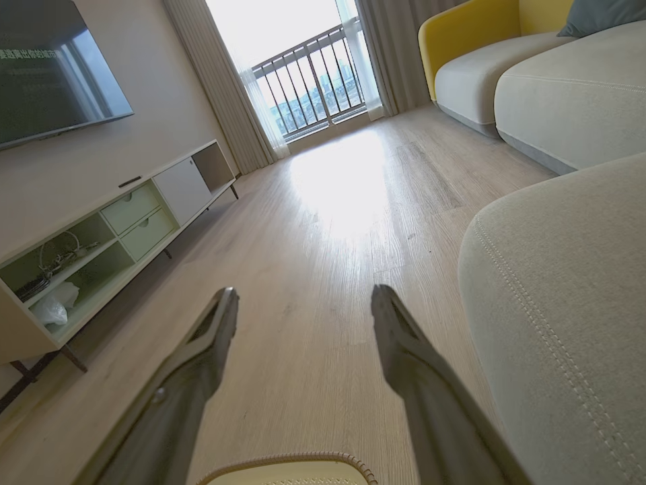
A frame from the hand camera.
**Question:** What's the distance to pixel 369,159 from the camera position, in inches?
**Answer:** 85.8 in

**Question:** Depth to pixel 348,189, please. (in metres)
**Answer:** 1.833 m

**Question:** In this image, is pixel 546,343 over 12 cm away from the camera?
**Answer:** yes

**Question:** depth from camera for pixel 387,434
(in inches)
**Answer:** 23.4 in

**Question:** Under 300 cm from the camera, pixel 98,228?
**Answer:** yes

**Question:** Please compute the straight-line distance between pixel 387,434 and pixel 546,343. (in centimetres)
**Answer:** 41.4 cm

